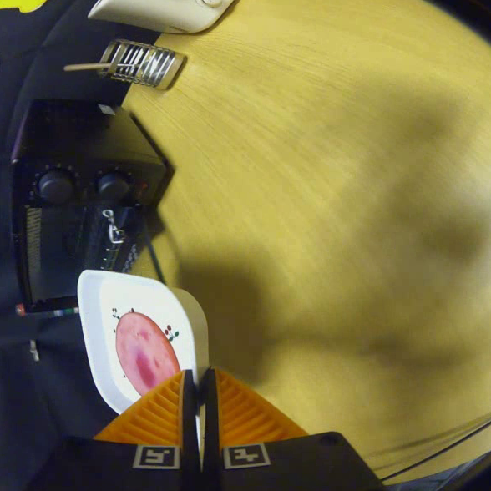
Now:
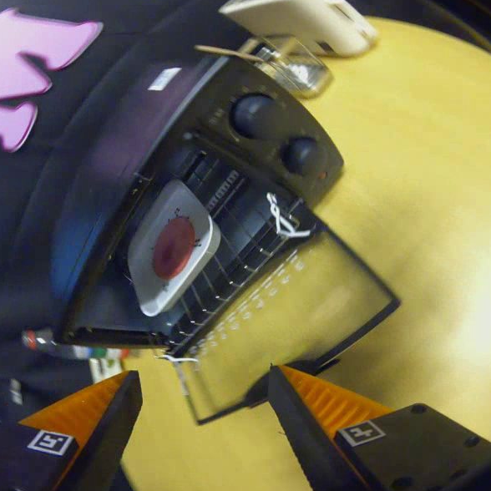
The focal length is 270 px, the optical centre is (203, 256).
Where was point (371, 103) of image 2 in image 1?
[209, 90]
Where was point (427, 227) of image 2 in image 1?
[235, 231]
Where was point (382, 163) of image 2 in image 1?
[204, 164]
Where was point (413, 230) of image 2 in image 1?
[221, 233]
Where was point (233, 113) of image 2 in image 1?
[35, 197]
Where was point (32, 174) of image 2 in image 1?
out of view
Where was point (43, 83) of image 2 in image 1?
out of view
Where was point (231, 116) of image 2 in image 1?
[35, 198]
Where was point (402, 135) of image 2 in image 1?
[228, 128]
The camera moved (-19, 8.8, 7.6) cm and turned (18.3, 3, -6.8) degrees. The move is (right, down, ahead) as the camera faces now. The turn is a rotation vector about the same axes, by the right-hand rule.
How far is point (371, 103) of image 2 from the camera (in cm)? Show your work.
In image 1: (209, 90)
Lens distortion: too large to triangulate
Depth by eye ≈ 22.2 cm
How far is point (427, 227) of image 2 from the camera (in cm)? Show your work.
In image 1: (235, 231)
Lens distortion: too large to triangulate
Depth by eye ≈ 17.9 cm
